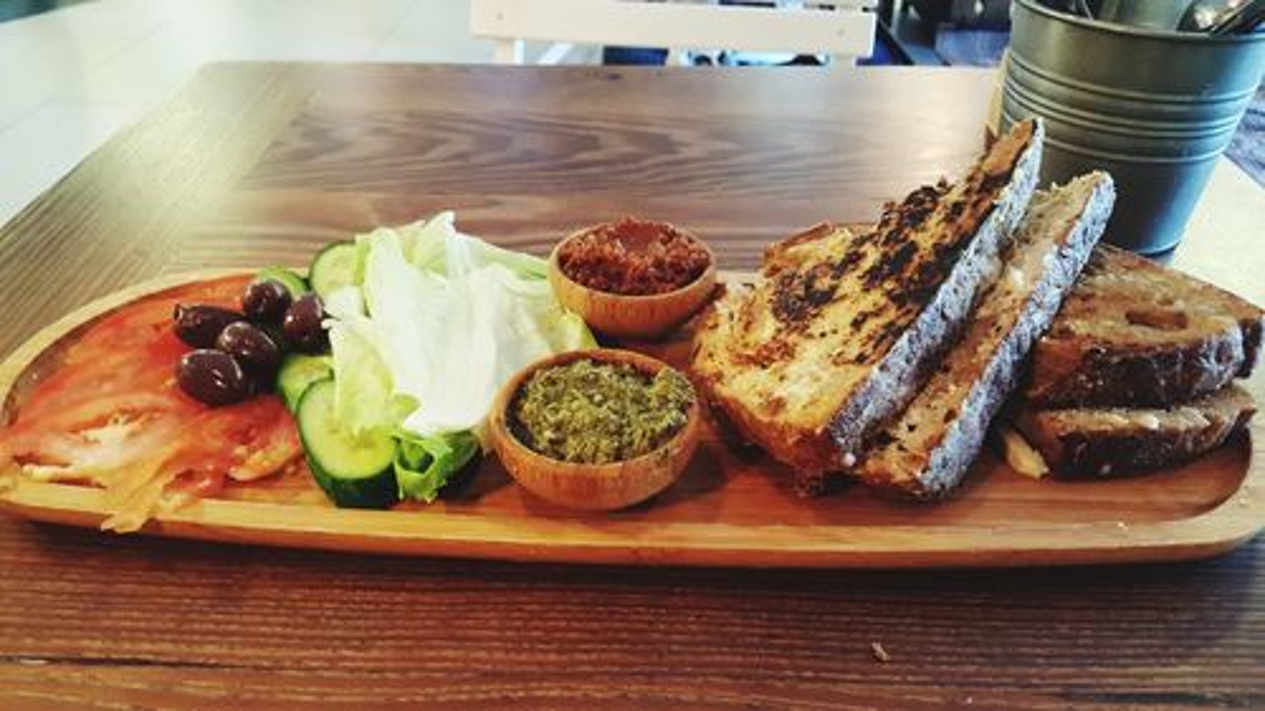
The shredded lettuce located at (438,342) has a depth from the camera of 49.3 cm.
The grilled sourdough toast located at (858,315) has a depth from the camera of 47.3 cm.
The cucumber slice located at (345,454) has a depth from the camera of 44.5 cm.
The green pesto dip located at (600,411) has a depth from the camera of 43.5 cm.
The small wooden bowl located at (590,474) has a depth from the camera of 41.6 cm.
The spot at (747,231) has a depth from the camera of 61.5 cm.
